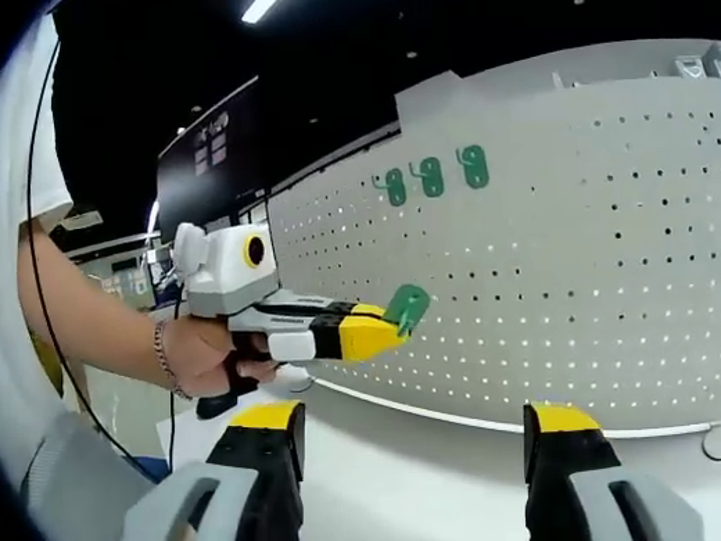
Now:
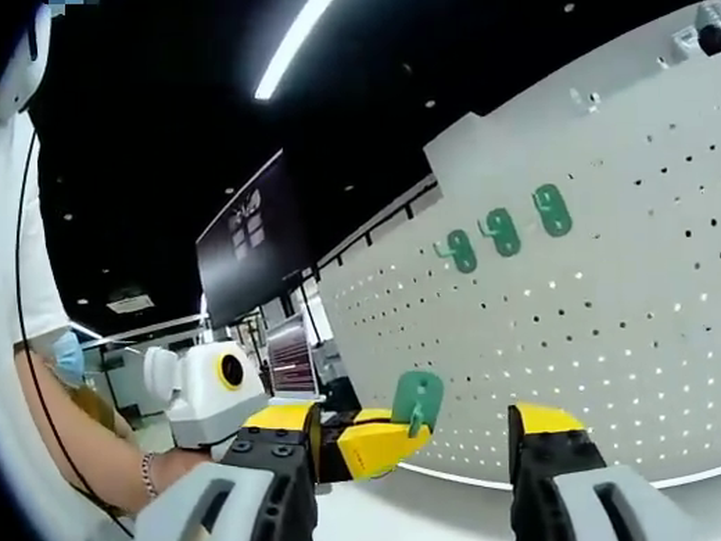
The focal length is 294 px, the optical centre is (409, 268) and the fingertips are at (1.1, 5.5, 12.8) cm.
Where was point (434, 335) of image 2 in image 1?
[362, 257]
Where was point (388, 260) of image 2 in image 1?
[334, 187]
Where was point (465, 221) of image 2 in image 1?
[402, 161]
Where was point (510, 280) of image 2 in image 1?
[431, 219]
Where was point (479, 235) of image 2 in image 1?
[409, 174]
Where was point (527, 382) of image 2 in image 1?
[445, 326]
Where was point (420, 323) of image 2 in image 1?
[351, 246]
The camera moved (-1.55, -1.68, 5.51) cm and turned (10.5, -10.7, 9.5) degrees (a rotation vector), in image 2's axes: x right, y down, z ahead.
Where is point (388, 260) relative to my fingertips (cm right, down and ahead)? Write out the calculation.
In image 1: (334, 187)
Lens distortion: small
With the camera's turn undone = (334, 187) rotated by (-10.5, 10.7, -9.5) degrees = (384, 252)
Parallax in y = 252 − 260 = -8 px, too small to triangulate
Depth by eye ≈ 37.2 cm
Right of the camera = (x − centre x) × depth / focal length = (388 − 409) × 37.2 / 294 = -2.7 cm
Down from the camera = (y − centre y) × depth / focal length = (260 − 268) × 37.2 / 294 = -1.0 cm
From the fingertips = (right, down, depth) − fingertips = (-2.7, -1.0, 37.2) − (1.1, 5.5, 12.8) = (-3.8, -6.5, 24.4) cm
Between the fingers? no
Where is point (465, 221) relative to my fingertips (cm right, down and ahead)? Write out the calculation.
In image 1: (402, 161)
Lens distortion: too large to triangulate
Depth by eye ≈ 28.5 cm
Right of the camera ≈ 5.6 cm
Down from the camera ≈ -4.7 cm
From the fingertips = (right, down, depth) − fingertips = (5.6, -4.7, 28.5) − (1.1, 5.5, 12.8) = (4.5, -10.2, 15.7) cm
Between the fingers? no
